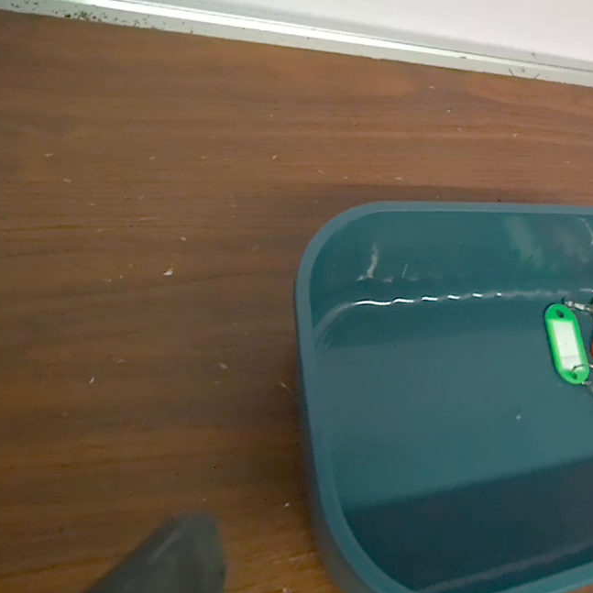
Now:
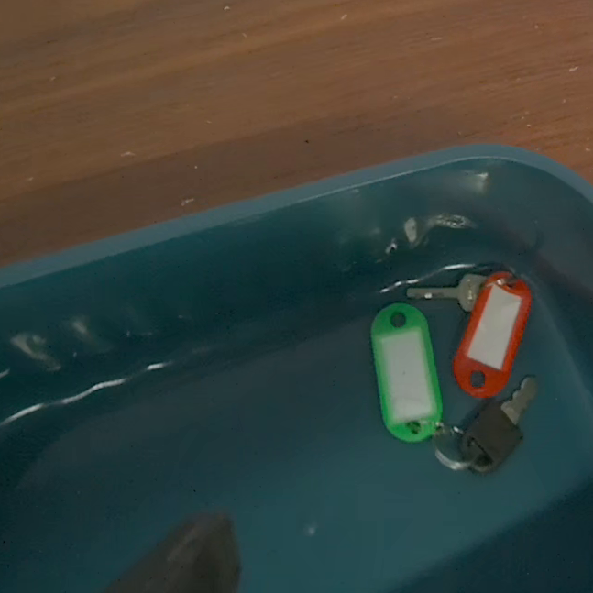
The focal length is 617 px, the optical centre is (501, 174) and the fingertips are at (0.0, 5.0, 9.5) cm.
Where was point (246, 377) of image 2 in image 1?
[476, 322]
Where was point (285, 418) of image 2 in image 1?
[499, 351]
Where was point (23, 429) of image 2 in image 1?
[358, 312]
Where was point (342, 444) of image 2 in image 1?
[532, 374]
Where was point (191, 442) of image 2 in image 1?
[448, 348]
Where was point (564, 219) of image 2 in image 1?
out of view
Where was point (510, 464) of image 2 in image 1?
out of view
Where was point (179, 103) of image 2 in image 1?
[425, 157]
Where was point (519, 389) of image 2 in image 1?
out of view
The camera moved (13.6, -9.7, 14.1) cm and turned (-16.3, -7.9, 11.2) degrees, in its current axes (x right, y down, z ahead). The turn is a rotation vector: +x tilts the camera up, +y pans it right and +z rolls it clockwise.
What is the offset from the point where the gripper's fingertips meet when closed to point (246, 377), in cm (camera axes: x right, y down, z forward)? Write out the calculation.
Match in image 1: (476, 322)
Lens distortion: small
Without the rotation = (476, 322) rotated by (16.3, 7.9, -11.2) degrees = (573, 139)
Disparity in x = 573 - 246 = 327 px
Pixels from centre = 573 - 501 = 72 px
Depth = (focal length * move right - pixels from centre * move ahead) / disparity = (617 * 13.6 - 72 * 14.1) / 327 = (8391.2 - 1015.2) / 327 = 7376 / 327 = 22.6 cm
Right of the camera ~ -9.3 cm
Down from the camera ~ 6.9 cm
From the fingertips = (right, down, depth) - fingertips = (-9.3, 6.9, 22.6) - (0.0, 5.0, 9.5) = (-9.3, 1.9, 13.1) cm
Between the fingers? no
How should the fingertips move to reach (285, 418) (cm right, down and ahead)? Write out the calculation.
Match in image 1: (499, 351)
Lens distortion: small
Without the rotation = (499, 351) rotated by (16.3, 7.9, -11.2) degrees = (600, 162)
Disparity in x = 600 - 285 = 315 px
Pixels from centre = 600 - 501 = 99 px
Depth = (focal length * move right - pixels from centre * move ahead) / disparity = (617 * 13.6 - 99 * 14.1) / 315 = (8391.2 - 1395.9) / 315 = 6995.3 / 315 = 22.2 cm
Right of the camera ~ -7.8 cm
Down from the camera ~ 8.2 cm
From the fingertips = (right, down, depth) - fingertips = (-7.8, 8.2, 22.2) - (0.0, 5.0, 9.5) = (-7.8, 3.2, 12.7) cm
Between the fingers? no
